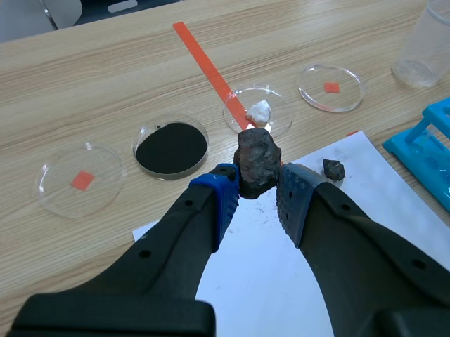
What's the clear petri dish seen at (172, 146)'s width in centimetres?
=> 8.7 cm
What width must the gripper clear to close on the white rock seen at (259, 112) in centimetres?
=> 2.7 cm
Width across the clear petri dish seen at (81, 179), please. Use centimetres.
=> 8.9 cm
